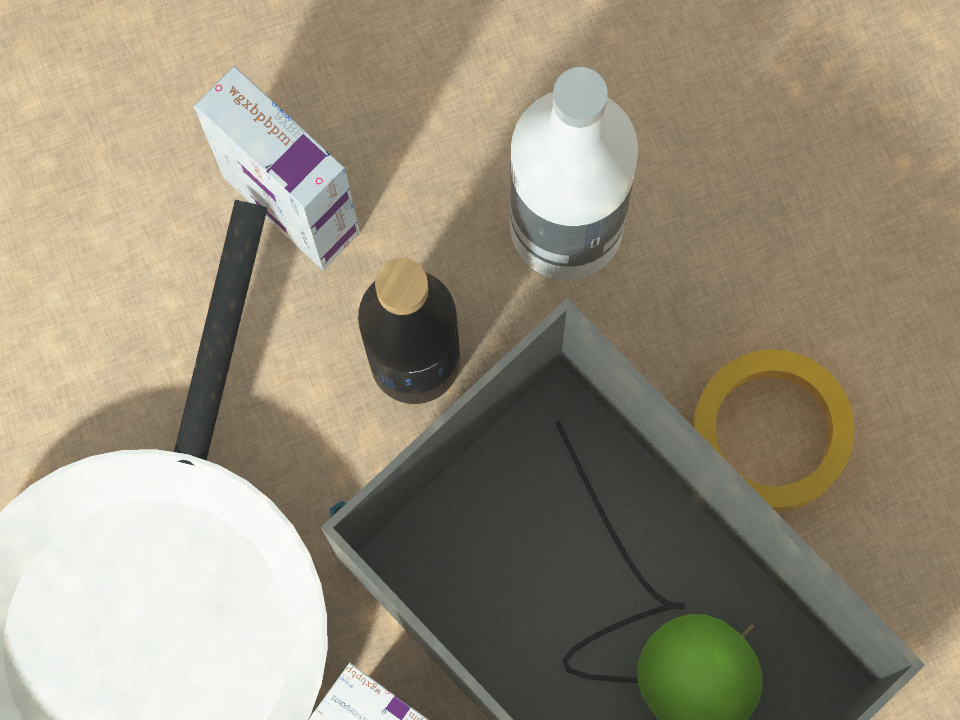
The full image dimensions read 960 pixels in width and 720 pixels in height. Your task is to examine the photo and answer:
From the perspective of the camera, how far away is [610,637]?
1.64 meters

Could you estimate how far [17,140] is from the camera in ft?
5.60

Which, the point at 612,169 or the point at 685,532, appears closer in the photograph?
the point at 612,169

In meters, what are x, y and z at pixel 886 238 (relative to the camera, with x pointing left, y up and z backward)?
(-0.271, 0.081, -1.688)

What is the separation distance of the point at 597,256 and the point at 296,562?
27.6 centimetres

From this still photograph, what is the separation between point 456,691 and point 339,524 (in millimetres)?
194

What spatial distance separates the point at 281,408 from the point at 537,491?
0.583 feet

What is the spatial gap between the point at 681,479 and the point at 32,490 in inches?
16.39

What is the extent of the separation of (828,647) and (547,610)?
18.3 cm

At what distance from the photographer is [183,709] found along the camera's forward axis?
5.344ft

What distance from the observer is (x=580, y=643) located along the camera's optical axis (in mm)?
1632

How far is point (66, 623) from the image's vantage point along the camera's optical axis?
1.64m

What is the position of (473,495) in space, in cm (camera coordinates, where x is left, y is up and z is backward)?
(0.4, -8.9, -165.4)

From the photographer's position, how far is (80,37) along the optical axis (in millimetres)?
1719

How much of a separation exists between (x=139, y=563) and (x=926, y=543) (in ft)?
1.68

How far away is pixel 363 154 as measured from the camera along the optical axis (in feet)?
5.58

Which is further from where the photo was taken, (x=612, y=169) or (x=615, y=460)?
(x=615, y=460)

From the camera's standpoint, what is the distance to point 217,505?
164.3cm

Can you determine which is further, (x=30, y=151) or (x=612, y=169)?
(x=30, y=151)

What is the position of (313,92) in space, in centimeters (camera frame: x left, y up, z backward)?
(11.3, 18.1, -171.0)

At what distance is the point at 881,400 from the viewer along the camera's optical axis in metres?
1.67
